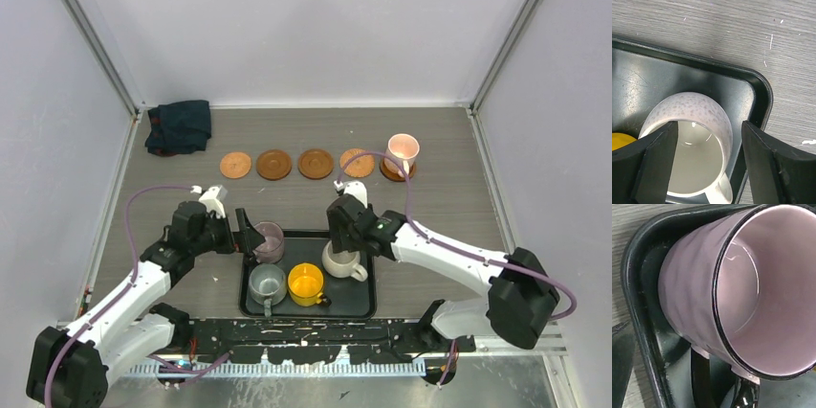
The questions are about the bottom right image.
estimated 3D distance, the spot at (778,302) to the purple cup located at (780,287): 10 mm
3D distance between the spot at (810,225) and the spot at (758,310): 86 mm
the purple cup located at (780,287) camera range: 228 mm
